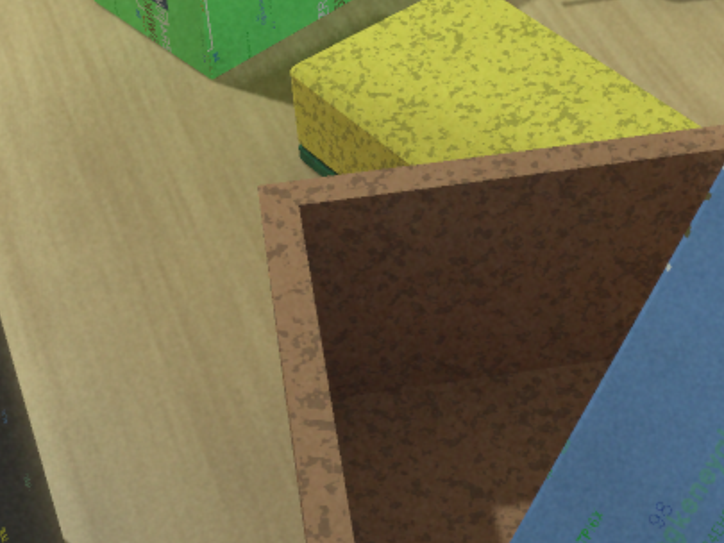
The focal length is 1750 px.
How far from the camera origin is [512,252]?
1.489 ft

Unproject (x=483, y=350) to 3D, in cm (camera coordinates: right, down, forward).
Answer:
(3.3, 2.2, 47.8)

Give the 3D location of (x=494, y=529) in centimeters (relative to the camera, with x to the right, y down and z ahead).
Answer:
(3.4, 6.6, 44.7)

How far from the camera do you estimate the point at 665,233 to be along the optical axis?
1.497 feet

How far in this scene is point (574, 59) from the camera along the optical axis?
0.531 metres

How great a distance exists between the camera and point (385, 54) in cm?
53.9

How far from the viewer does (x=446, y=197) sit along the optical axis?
1.436 feet

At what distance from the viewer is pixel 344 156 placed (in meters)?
0.535

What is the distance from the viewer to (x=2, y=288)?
52.7cm

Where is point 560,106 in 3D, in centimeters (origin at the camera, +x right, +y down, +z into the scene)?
(5.9, -4.9, 51.5)

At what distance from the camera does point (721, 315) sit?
273 mm

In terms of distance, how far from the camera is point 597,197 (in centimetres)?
44.4
